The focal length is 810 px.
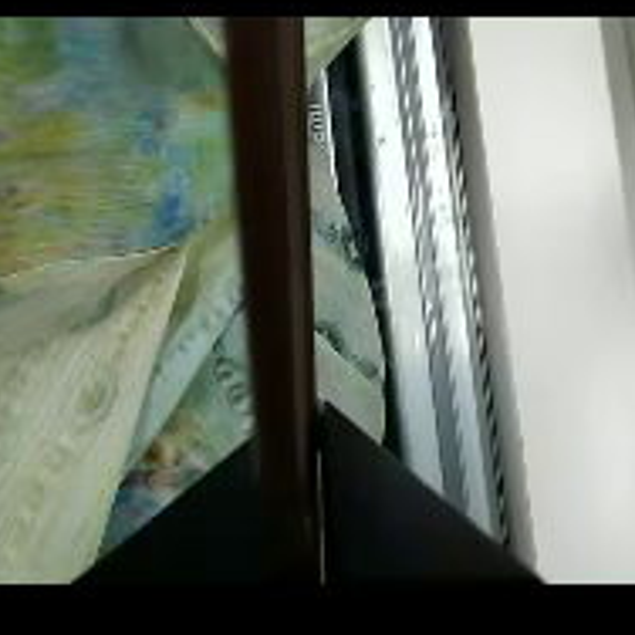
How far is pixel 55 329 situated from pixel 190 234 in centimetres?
4.8

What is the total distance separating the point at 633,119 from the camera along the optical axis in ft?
1.085

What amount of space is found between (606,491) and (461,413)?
0.066 m

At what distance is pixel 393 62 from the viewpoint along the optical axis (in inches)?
11.85

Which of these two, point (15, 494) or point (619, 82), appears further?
point (619, 82)

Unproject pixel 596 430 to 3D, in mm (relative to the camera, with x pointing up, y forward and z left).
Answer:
(-43, 310, -105)

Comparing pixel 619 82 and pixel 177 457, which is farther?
pixel 619 82

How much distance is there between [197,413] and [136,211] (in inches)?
2.46

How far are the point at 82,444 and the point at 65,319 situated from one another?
3.5 centimetres

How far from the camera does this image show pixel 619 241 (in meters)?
0.322

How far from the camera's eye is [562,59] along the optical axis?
0.324 metres

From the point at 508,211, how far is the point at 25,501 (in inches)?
7.82

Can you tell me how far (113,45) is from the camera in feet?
0.798

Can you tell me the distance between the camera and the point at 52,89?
0.770 ft

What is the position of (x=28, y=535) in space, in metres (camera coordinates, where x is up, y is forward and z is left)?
(-0.058, 0.213, 0.077)

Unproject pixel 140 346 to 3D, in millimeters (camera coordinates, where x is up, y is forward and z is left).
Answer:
(-8, 228, 50)

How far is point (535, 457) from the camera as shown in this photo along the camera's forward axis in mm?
301

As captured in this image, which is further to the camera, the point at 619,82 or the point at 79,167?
the point at 619,82

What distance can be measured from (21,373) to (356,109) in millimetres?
151

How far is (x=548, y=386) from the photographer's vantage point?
12.04 inches

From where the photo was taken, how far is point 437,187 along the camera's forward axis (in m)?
0.301
